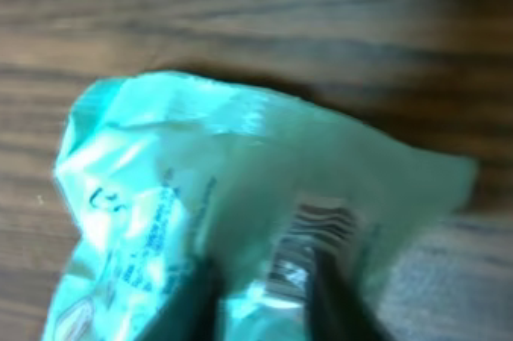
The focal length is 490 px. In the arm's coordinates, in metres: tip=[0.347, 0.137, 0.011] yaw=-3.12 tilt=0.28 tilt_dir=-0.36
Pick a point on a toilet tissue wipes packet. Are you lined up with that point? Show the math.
Toilet tissue wipes packet: pixel (213, 168)
Going straight down, the gripper lands at: (260, 284)
Error right in the picture ≈ -0.010 m
Error up in the picture ≈ 0.022 m
Picture right, in the arm's axes = (cos(yaw), sin(yaw)) = (cos(-3.12), sin(-3.12)) = (-1.000, -0.022)
Picture up, in the arm's axes = (-sin(yaw), cos(yaw)) = (0.022, -1.000)
Move = error right × picture right + error up × picture up = -0.010 × (-1.000, -0.022) + 0.022 × (0.022, -1.000) = (0.010, -0.022) m
New position = tip + move = (0.347, 0.137) + (0.010, -0.022) = (0.357, 0.115) m
Distance to move = √(0.010² + (-0.022)²) = 0.024 m
Lined up (within 0.02 m)? 0.024 ≥ 0.02, so no
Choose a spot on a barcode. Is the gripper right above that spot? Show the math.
Barcode: pixel (321, 232)
Going straight down, the gripper lands at: (260, 284)
Error right in the picture ≈ 0.011 m
Error up in the picture ≈ 0.012 m
Picture right, in the arm's axes = (cos(yaw), sin(yaw)) = (cos(-3.12), sin(-3.12)) = (-1.000, -0.022)
Picture up, in the arm's axes = (-sin(yaw), cos(yaw)) = (0.022, -1.000)
Move = error right × picture right + error up × picture up = 0.011 × (-1.000, -0.022) + 0.012 × (0.022, -1.000) = (-0.011, -0.012) m
New position = tip + move = (0.347, 0.137) + (-0.011, -0.012) = (0.336, 0.125) m
Distance to move = √((-0.011)² + (-0.012)²) = 0.016 m
Lined up (within 0.02 m)? 0.016 < 0.02, so yes
